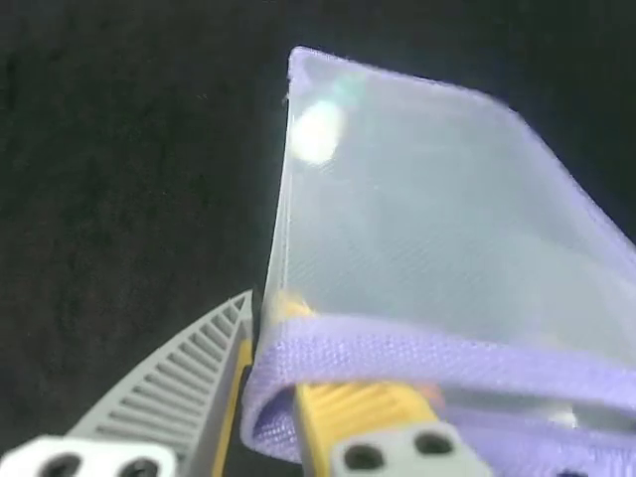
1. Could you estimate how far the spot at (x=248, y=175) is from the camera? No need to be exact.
It's roughly 11 in from the lens.
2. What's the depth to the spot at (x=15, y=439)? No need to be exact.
Somewhere near 11 in.
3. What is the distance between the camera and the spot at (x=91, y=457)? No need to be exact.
3 in or so.
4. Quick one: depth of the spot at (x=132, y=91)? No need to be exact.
The depth is 11 in.
